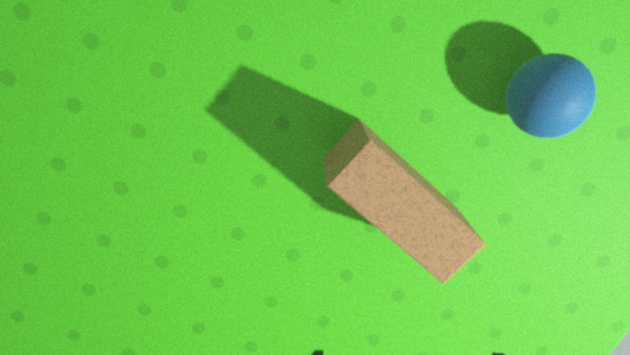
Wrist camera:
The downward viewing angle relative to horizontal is 74 degrees.
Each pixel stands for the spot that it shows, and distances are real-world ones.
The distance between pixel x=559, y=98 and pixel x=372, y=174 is 9.7 cm.
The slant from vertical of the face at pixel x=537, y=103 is 52 degrees.
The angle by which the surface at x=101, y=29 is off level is 0 degrees.
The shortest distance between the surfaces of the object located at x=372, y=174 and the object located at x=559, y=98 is 5.4 cm.
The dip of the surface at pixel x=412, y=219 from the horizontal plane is 0 degrees.
